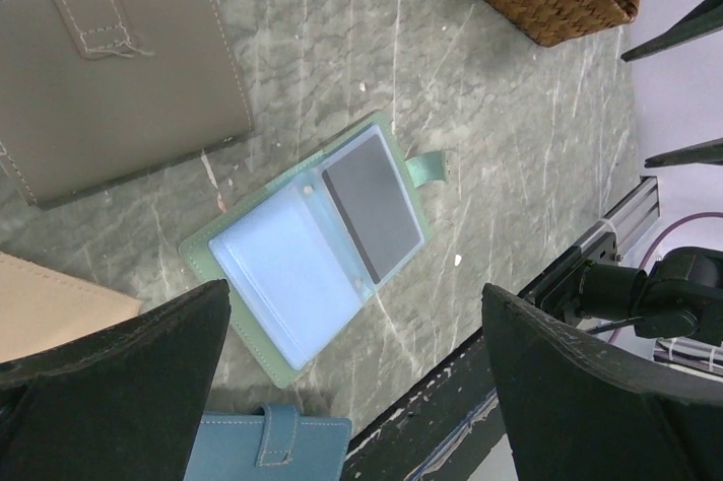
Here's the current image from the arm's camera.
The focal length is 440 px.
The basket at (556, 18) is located 33.7 centimetres from the end effector's fingertips.
